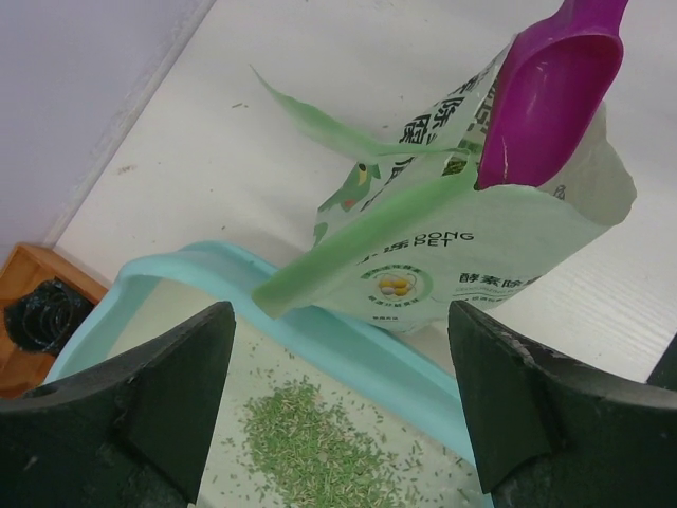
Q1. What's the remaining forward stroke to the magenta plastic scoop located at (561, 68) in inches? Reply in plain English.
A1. Along the tool axis, the magenta plastic scoop located at (561, 68) sits beyond the tool tip by 5.3 inches.

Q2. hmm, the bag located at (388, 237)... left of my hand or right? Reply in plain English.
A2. Relative to the end effector, the bag located at (388, 237) falls on the right.

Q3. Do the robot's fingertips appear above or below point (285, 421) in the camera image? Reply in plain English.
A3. In the camera image, the robot's fingertips are above point (285, 421).

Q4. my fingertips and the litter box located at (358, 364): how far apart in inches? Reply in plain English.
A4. The litter box located at (358, 364) sits 6.6 inches from the gripper's fingertips.

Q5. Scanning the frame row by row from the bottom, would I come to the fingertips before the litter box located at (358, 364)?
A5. No.

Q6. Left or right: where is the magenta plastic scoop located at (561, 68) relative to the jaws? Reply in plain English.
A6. Measured against the claw, the magenta plastic scoop located at (561, 68) lies right.

